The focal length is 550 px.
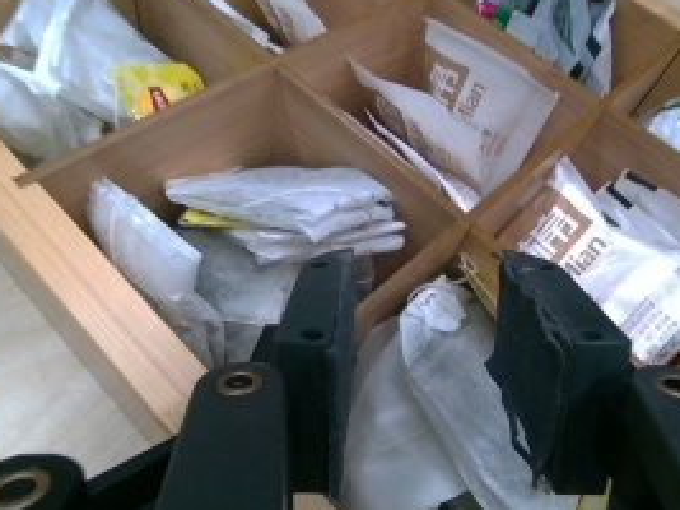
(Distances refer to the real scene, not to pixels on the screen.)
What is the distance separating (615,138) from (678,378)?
0.116m

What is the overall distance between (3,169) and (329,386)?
93 millimetres

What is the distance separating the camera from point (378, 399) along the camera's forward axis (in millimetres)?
116

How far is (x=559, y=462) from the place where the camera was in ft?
0.246

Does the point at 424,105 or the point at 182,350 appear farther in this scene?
the point at 424,105

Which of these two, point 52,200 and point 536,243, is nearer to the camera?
point 52,200

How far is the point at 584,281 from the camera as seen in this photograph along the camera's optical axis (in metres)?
0.155

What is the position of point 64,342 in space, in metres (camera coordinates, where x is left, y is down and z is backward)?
(0.087, 0.028, -0.181)

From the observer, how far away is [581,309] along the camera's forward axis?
0.257 feet

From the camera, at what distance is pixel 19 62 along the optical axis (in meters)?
0.146

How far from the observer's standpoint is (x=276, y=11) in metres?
0.196

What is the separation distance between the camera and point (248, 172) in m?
0.147

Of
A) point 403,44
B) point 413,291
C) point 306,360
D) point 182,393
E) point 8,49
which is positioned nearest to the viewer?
point 306,360

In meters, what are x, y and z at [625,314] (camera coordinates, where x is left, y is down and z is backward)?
(-0.084, 0.018, -0.156)

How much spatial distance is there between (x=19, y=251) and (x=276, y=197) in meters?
0.052

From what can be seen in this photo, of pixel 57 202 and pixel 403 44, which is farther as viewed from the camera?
pixel 403 44

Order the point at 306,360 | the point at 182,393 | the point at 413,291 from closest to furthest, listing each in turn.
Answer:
the point at 306,360 → the point at 182,393 → the point at 413,291

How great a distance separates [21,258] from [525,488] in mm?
112

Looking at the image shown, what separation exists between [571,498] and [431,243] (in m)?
0.062

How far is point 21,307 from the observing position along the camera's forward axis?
186 millimetres

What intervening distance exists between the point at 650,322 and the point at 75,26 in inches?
7.14

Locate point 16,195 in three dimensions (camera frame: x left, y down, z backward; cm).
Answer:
(6.7, -1.2, -12.0)

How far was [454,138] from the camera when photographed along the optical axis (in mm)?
165
